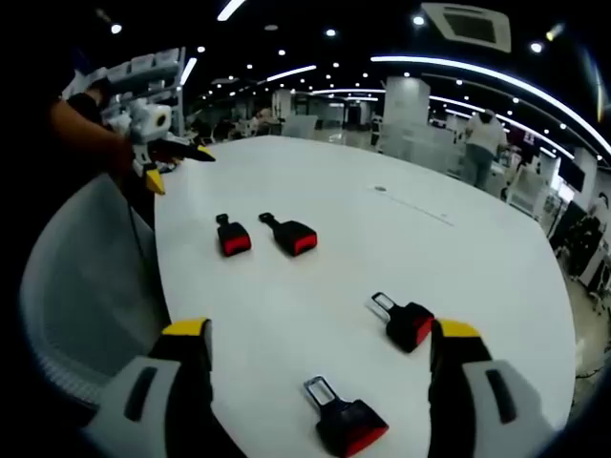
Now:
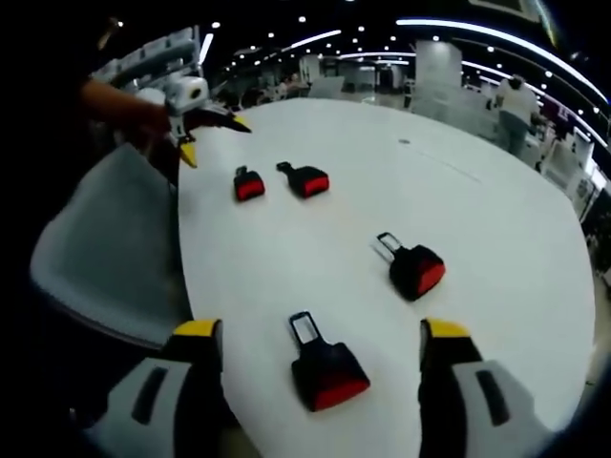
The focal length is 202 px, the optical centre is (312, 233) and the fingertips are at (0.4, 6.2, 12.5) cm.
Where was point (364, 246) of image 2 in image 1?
[359, 307]
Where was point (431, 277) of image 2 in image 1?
[424, 329]
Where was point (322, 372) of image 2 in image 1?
[346, 427]
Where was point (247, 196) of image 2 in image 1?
[234, 251]
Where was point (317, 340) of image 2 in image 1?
[335, 400]
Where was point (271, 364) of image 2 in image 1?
[294, 429]
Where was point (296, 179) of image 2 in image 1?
[283, 235]
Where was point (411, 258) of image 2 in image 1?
[406, 315]
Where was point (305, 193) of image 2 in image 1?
[295, 251]
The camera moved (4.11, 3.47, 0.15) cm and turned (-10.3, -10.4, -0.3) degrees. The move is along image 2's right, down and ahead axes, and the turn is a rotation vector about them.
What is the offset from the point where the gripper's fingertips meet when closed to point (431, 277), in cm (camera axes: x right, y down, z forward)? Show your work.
Same point in image 1: (424, 329)
Lens distortion: too large to triangulate
Estimated depth: about 16.6 cm
Right of the camera: about 11.3 cm
Down from the camera: about 4.2 cm
Offset = (right, down, depth) - fingertips = (11.3, 4.2, 16.6) - (0.4, 6.2, 12.5) = (10.9, -2.0, 4.1) cm
Between the fingers? no
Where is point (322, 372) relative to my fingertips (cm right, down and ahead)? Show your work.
Same point in image 1: (346, 427)
Lens distortion: too large to triangulate
Estimated depth: about 11.4 cm
Right of the camera: about 0.7 cm
Down from the camera: about 9.5 cm
Offset = (right, down, depth) - fingertips = (0.7, 9.5, 11.4) - (0.4, 6.2, 12.5) = (0.3, 3.3, -1.1) cm
Between the fingers? no
